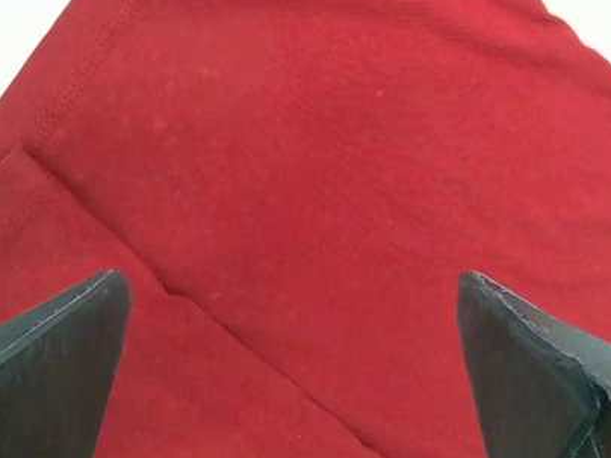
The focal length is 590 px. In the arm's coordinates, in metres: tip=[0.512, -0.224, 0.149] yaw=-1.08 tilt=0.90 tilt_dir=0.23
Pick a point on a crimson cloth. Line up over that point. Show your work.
Crimson cloth: at (301, 106)
Spot straight below the gripper: (211, 242)
Gap right in the picture ≈ 0.042 m
Gap up in the picture ≈ 0.065 m
Picture right, in the arm's axes = (cos(yaw), sin(yaw)) = (cos(-1.08), sin(-1.08)) = (0.471, -0.882)
Picture up, in the arm's axes = (-sin(yaw), cos(yaw)) = (0.882, 0.471)
Move = gap right × picture right + gap up × picture up = 0.042 × (0.471, -0.882) + 0.065 × (0.882, 0.471) = (0.077, -0.006) m
New position = tip + move = (0.512, -0.224) + (0.077, -0.006) = (0.589, -0.230) m
Distance to move = √(0.077² + (-0.006)²) = 0.077 m
Lined up before moving (within 0.02 m)? 0.077 ≥ 0.02, so no
